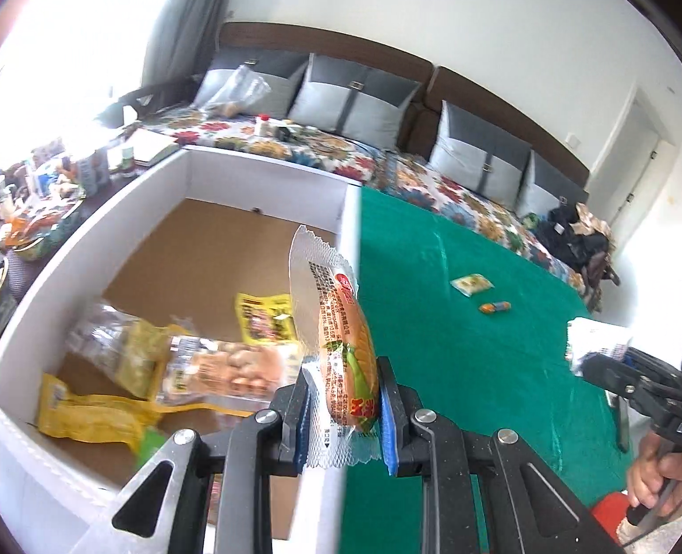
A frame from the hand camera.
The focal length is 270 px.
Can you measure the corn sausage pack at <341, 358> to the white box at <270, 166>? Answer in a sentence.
As the crow flies, the corn sausage pack at <341, 358> to the white box at <270, 166> is 15.3 inches.
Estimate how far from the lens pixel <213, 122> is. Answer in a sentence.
Relative to the camera, pixel <213, 122> sits at a depth of 39.2 inches.
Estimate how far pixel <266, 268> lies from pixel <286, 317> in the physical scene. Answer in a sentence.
The real-world distance between pixel <286, 317> and pixel <266, 268> is approximately 3.7 inches.
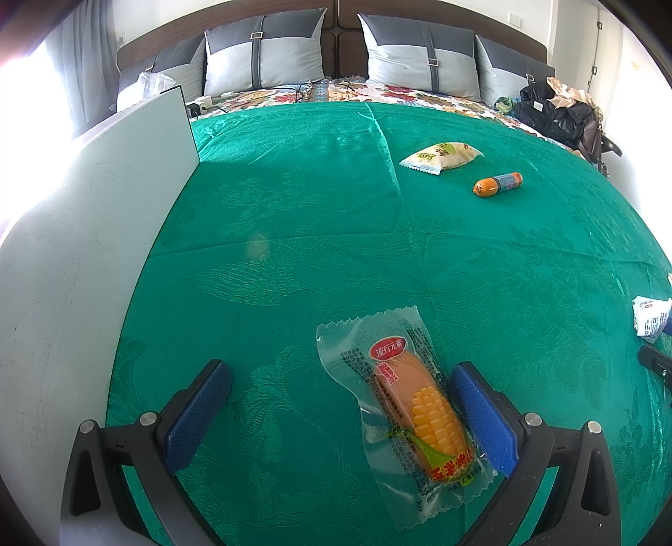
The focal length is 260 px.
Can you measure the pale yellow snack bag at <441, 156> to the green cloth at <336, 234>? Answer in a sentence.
As the crow flies, the pale yellow snack bag at <441, 156> to the green cloth at <336, 234> is 5.7 inches.
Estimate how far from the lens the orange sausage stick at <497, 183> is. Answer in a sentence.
Relative to the camera, the orange sausage stick at <497, 183> sits at a depth of 7.6 inches.
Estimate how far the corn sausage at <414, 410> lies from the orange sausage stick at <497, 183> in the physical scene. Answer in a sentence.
The real-world distance between the orange sausage stick at <497, 183> and the corn sausage at <414, 410> is approximately 8.4 inches.
